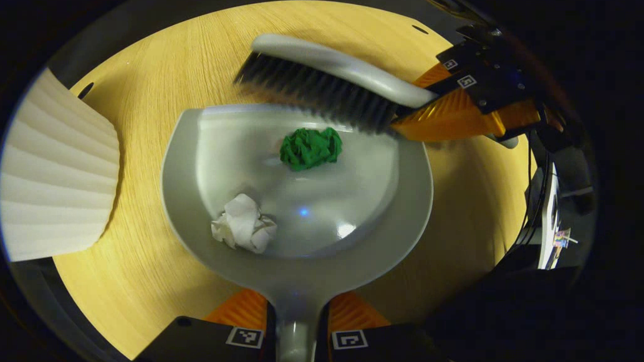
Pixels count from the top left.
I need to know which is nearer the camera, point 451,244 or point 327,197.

Point 327,197

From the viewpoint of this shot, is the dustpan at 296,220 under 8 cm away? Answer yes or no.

No

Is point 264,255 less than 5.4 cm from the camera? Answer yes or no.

No

